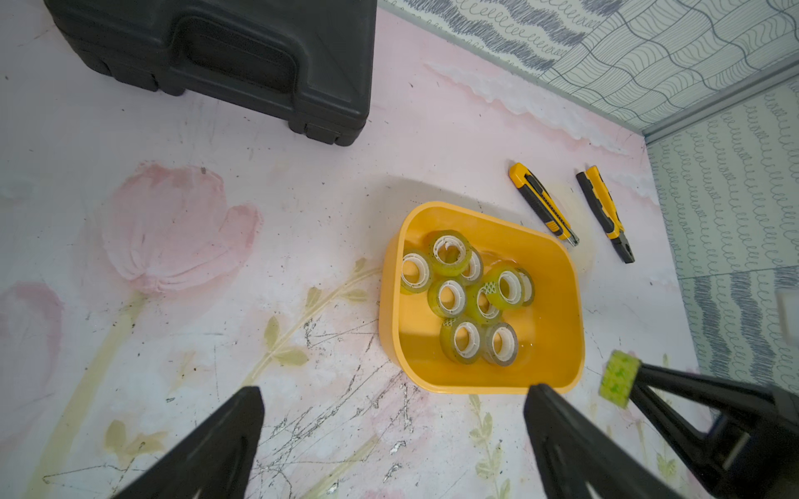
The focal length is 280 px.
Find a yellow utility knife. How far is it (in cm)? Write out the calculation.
Pixel: (525, 181)
Endpoints: (513, 165), (573, 245)
Size in the image = √((573 - 513)² + (245 - 165)²) = 100 px
Real size ≈ 15.2 cm
Distance from the camera = focal length · real size / size in the image = 280 · 15.2 / 100 = 42.6 cm
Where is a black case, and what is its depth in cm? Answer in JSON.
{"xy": [276, 56], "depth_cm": 25.4}
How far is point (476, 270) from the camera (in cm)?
34.2
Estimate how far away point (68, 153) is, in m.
0.217
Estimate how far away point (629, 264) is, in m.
0.513
